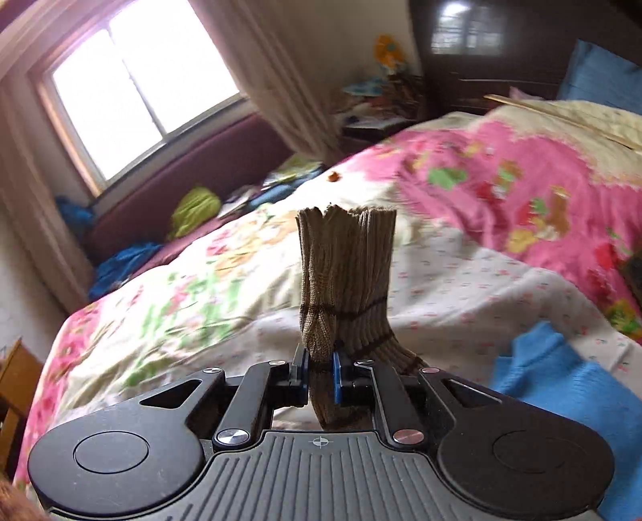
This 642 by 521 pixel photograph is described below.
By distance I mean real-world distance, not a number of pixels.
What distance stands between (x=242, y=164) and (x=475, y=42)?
5.117 ft

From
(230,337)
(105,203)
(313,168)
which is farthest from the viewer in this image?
(105,203)

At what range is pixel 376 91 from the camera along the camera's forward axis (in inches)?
59.20

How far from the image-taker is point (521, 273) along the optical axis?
1.083 ft

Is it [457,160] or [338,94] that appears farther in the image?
[338,94]

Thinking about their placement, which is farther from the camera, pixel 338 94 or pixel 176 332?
pixel 338 94

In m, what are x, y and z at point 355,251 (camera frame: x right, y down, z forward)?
(0.014, -0.011, 0.128)

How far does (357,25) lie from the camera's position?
1.246 metres

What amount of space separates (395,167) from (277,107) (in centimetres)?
124.1

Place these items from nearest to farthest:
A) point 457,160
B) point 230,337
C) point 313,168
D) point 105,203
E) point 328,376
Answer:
point 328,376 < point 230,337 < point 457,160 < point 313,168 < point 105,203

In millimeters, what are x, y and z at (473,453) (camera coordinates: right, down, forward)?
(31, 36, 47)

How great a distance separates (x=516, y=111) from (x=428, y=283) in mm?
422

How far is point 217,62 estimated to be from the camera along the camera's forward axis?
167.3cm

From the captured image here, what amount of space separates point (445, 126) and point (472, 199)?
451mm

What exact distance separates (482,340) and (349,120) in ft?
4.991

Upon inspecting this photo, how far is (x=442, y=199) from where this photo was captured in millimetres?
546

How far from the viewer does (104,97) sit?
1529mm

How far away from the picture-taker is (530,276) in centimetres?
31.0

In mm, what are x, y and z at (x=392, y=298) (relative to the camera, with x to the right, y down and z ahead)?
(101, 30, 420)

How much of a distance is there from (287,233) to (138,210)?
162.3 cm

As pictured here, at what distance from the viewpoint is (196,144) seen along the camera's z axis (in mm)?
1810

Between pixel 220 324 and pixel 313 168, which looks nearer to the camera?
pixel 220 324

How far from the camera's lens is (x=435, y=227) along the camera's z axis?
49.5 centimetres
